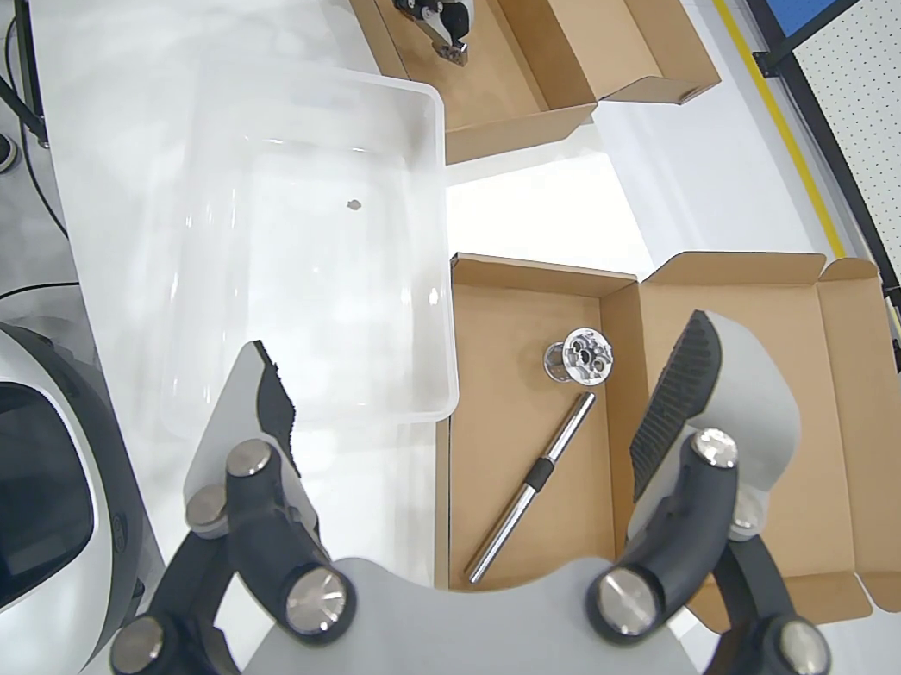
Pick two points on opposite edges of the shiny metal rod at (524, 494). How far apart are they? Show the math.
True size ≈ 21.5 cm
Edge pixels: (468, 580), (592, 393)
Size in pixels = √((592 − 468)² + (580 − 393)²) = 224 px
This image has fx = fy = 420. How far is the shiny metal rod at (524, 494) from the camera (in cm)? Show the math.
Depth = focal length × true size / size in pixels = 420 × 21.5 / 224 = 40.3 cm
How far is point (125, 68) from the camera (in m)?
0.368
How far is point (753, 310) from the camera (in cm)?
43.6
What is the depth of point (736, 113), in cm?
165.7
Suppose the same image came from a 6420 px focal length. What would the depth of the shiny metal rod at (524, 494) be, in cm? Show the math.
Depth = focal length × true size / size in pixels = 6420 × 21.5 / 224 = 616.2 cm
